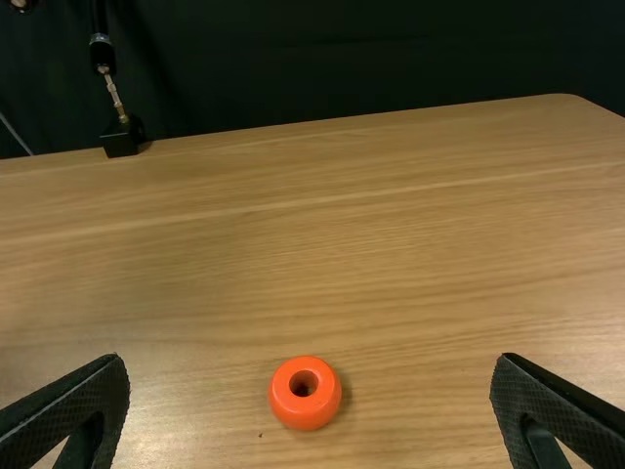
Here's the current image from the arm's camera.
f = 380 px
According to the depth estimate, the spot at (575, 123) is fifty-one centimetres from the camera.
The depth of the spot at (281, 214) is forty centimetres.
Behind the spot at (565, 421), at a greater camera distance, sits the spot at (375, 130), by forty-eight centimetres.
